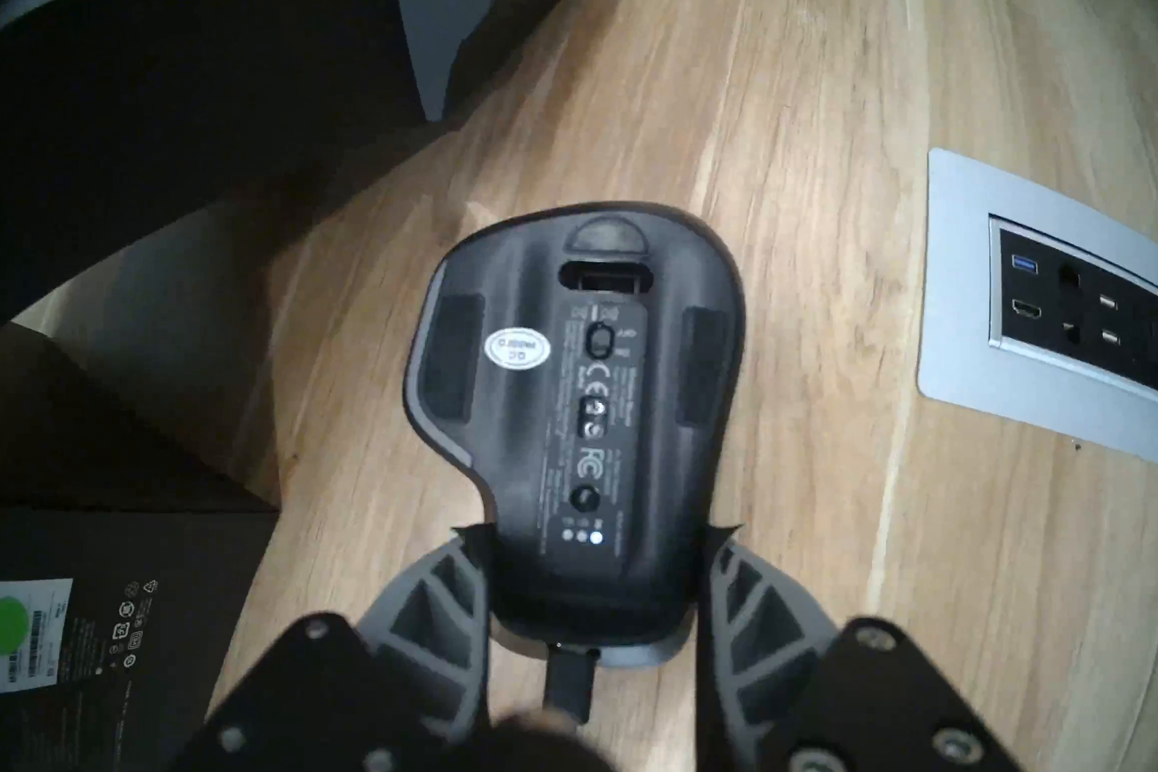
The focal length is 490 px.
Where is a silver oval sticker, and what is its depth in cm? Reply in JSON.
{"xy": [514, 349], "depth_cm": 11.3}
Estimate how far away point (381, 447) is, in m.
0.19
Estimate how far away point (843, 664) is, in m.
0.07
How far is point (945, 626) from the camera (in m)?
0.16
